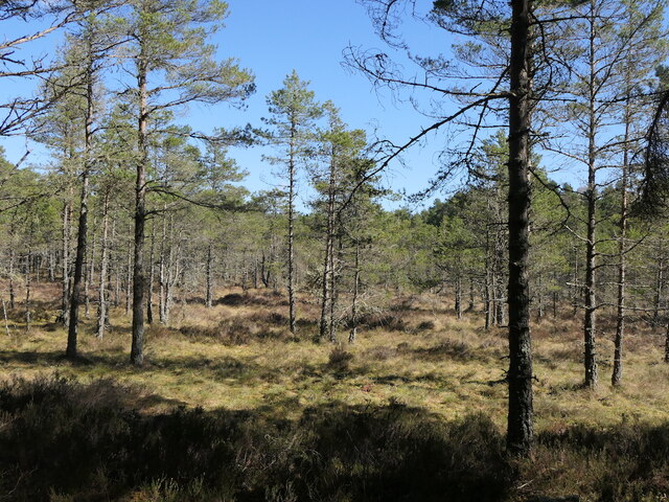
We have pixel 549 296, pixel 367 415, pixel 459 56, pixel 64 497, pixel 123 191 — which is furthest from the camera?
pixel 549 296

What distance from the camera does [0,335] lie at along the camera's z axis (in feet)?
55.4

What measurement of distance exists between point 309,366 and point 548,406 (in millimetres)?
7726

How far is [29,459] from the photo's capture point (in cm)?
427

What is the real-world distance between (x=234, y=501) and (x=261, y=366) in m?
10.3

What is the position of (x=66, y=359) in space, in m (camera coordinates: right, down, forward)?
(-8.79, 3.55, 12.44)

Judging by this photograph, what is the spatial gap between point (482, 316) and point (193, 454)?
3005 centimetres

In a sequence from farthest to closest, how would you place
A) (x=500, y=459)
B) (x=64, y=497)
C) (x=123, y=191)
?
(x=123, y=191) → (x=500, y=459) → (x=64, y=497)

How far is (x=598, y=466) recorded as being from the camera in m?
4.73

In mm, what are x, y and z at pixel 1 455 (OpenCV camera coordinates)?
(-3829, 2350, 4363)

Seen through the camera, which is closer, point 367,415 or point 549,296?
point 367,415

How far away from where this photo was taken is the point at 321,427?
23.6 feet

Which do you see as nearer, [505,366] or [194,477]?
[194,477]

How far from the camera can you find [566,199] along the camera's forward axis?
1681cm

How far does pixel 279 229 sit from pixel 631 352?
20.9 metres

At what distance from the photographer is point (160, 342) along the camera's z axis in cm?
1620

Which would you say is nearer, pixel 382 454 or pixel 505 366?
pixel 382 454

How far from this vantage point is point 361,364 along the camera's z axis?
14.4 meters

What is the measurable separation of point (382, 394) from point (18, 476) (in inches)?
345

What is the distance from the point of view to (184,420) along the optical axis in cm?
589

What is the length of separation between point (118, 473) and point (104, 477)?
258 mm

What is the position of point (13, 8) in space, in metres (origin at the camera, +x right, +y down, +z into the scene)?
(-3.89, -2.93, 4.59)

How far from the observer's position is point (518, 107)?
4922 millimetres
